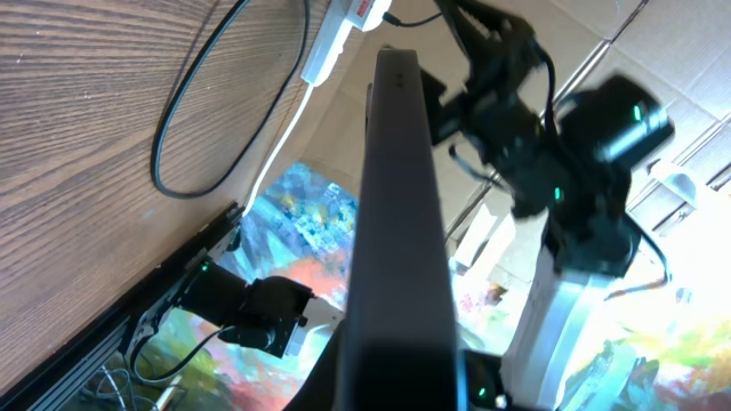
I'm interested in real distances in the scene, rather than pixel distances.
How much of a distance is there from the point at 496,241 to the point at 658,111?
73.2 centimetres

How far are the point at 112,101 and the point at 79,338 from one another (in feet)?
0.759

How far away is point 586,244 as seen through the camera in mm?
327

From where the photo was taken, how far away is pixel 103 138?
203 millimetres

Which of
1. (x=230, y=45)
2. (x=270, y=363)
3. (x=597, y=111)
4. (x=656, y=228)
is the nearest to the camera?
(x=230, y=45)

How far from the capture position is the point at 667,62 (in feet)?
2.507

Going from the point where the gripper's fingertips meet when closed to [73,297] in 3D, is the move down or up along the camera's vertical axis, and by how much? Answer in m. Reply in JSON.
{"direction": "down", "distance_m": 0.034}

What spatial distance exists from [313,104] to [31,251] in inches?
21.95

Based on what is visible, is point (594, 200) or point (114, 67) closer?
point (114, 67)

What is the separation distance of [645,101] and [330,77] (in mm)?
533

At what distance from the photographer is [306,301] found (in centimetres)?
44.4

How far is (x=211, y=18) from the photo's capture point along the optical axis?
0.233m

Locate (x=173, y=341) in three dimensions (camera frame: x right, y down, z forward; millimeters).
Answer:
(-658, 462, 1251)

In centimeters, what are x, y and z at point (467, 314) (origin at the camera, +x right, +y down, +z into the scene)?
(30.6, 32.8, 112.1)

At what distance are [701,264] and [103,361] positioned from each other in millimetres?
1243

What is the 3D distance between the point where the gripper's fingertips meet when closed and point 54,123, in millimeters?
172

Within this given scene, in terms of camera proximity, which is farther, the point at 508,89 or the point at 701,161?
the point at 701,161

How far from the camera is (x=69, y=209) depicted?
8.23 inches

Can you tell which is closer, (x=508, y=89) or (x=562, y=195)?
(x=508, y=89)

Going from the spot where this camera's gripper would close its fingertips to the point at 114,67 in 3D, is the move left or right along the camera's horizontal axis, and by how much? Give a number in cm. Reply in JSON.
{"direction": "left", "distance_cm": 12.3}

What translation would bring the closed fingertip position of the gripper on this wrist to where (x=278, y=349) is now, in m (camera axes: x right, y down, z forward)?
(-0.099, 0.129, 0.322)

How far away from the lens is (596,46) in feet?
2.528

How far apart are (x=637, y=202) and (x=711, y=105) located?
0.244m

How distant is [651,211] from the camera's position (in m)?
0.890

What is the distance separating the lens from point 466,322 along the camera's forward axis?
1.135 metres

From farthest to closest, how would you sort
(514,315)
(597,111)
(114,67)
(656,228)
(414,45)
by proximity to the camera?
(514,315) → (656,228) → (414,45) → (597,111) → (114,67)

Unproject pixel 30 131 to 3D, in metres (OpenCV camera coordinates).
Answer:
(-0.144, -0.032, 0.157)
